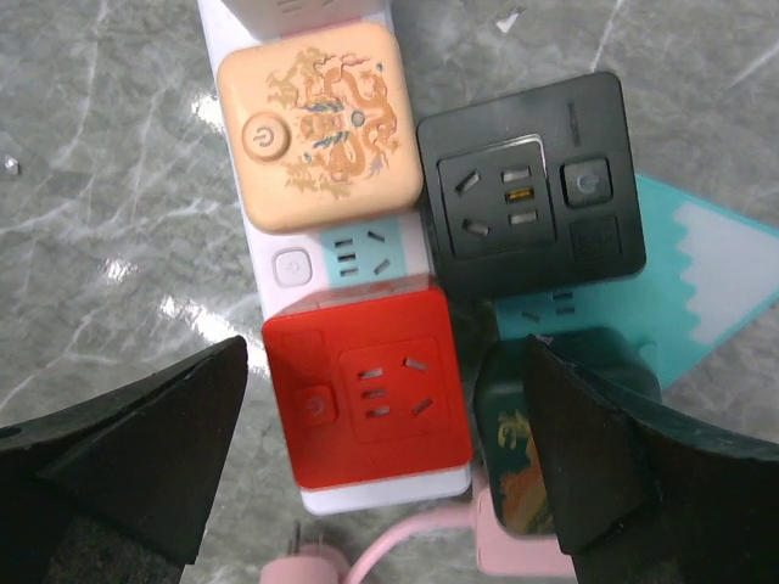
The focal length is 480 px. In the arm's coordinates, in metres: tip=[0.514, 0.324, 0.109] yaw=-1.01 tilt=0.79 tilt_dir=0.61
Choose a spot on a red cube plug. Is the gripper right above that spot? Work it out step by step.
Red cube plug: pixel (368, 387)
Spot straight below the gripper: (381, 348)
Offset right in the picture ≈ -0.004 m
Offset up in the picture ≈ -0.013 m
Picture right, in the arm's axes = (cos(yaw), sin(yaw)) = (cos(-1.01), sin(-1.01)) = (0.532, -0.847)
Picture up, in the arm's axes = (-sin(yaw), cos(yaw)) = (0.847, 0.532)
Move = offset right · picture right + offset up · picture up = -0.004 · (0.532, -0.847) + (-0.013) · (0.847, 0.532) = (-0.013, -0.004) m
Target = tip + move = (0.514, 0.324) + (-0.013, -0.004) = (0.501, 0.320) m
Length of the move = √((-0.013)² + (-0.004)²) = 0.014 m
Lined up (within 0.02 m)? 0.014 < 0.02, so yes
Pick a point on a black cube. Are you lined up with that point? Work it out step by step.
Black cube: pixel (530, 183)
Spot straight below the gripper: (381, 348)
Offset right in the picture ≈ 0.043 m
Offset up in the picture ≈ 0.050 m
Picture right, in the arm's axes = (cos(yaw), sin(yaw)) = (cos(-1.01), sin(-1.01)) = (0.532, -0.847)
Picture up, in the arm's axes = (-sin(yaw), cos(yaw)) = (0.847, 0.532)
Move = offset right · picture right + offset up · picture up = 0.043 · (0.532, -0.847) + 0.050 · (0.847, 0.532) = (0.065, -0.010) m
Target = tip + move = (0.514, 0.324) + (0.065, -0.010) = (0.579, 0.314) m
Length of the move = √(0.065² + (-0.010)²) = 0.066 m
Lined up (within 0.02 m)? 0.066 ≥ 0.02, so no
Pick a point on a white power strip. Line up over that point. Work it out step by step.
White power strip: pixel (278, 293)
Spot straight below the gripper: (381, 348)
Offset right in the picture ≈ -0.052 m
Offset up in the picture ≈ 0.011 m
Picture right, in the arm's axes = (cos(yaw), sin(yaw)) = (cos(-1.01), sin(-1.01)) = (0.532, -0.847)
Picture up, in the arm's axes = (-sin(yaw), cos(yaw)) = (0.847, 0.532)
Move = offset right · picture right + offset up · picture up = -0.052 · (0.532, -0.847) + 0.011 · (0.847, 0.532) = (-0.018, 0.050) m
Target = tip + move = (0.514, 0.324) + (-0.018, 0.050) = (0.496, 0.374) m
Length of the move = √((-0.018)² + 0.050²) = 0.053 m
Already lined up (within 0.02 m)? 0.053 ≥ 0.02, so no
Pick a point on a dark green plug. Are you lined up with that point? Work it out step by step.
Dark green plug: pixel (523, 451)
Spot straight below the gripper: (381, 348)
Offset right in the picture ≈ 0.045 m
Offset up in the picture ≈ -0.034 m
Picture right, in the arm's axes = (cos(yaw), sin(yaw)) = (cos(-1.01), sin(-1.01)) = (0.532, -0.847)
Picture up, in the arm's axes = (-sin(yaw), cos(yaw)) = (0.847, 0.532)
Move = offset right · picture right + offset up · picture up = 0.045 · (0.532, -0.847) + (-0.034) · (0.847, 0.532) = (-0.005, -0.056) m
Target = tip + move = (0.514, 0.324) + (-0.005, -0.056) = (0.509, 0.268) m
Length of the move = √((-0.005)² + (-0.056)²) = 0.056 m
Lined up (within 0.02 m)? 0.056 ≥ 0.02, so no
